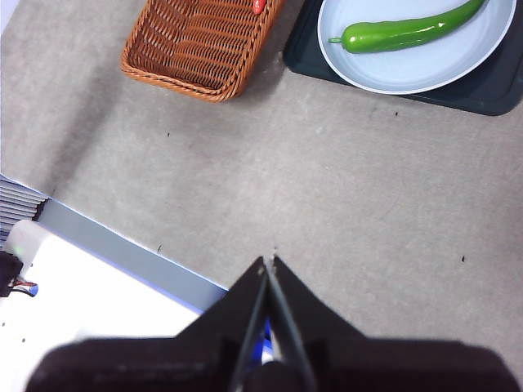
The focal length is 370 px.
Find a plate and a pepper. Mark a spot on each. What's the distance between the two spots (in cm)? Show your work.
Plate: at (425, 69), depth ~ 40.2 cm
Pepper: at (404, 31), depth ~ 39.1 cm
Offset in the image plane ~ 4.5 cm
Depth offset = 40.2 - 39.1 = 1.1 cm
Total distance = sqrt(offset in the image plane**2 + depth offset**2) = sqrt(4.5**2 + 1.1**2) = 4.6 cm
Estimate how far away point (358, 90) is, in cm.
43.1
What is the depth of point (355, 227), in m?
0.394
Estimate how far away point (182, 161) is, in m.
0.496
